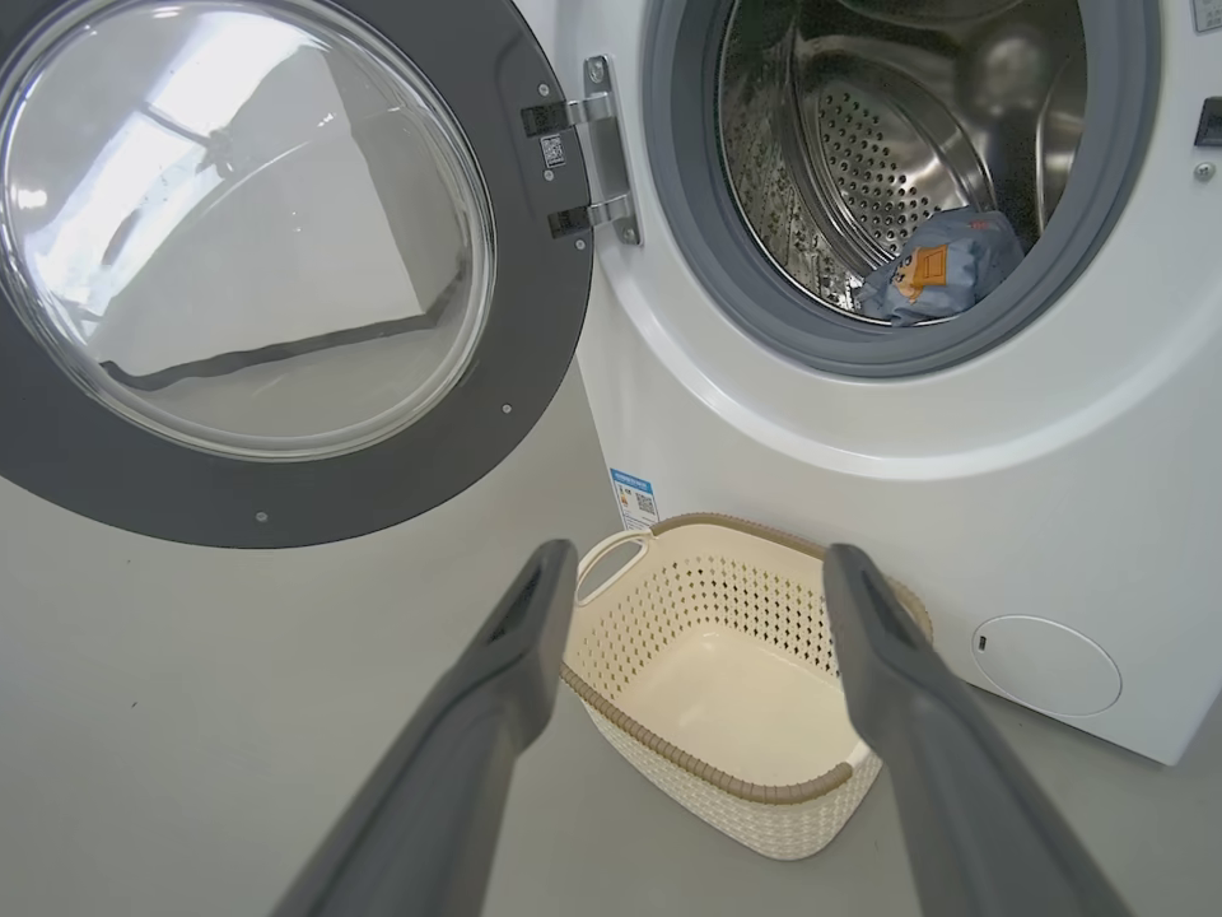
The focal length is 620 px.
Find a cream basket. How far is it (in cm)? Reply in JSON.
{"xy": [712, 683], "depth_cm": 59.2}
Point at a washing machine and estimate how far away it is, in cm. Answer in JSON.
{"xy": [1141, 420], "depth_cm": 33.5}
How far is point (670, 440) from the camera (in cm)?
59.6
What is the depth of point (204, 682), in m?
0.70
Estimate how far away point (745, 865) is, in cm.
44.4
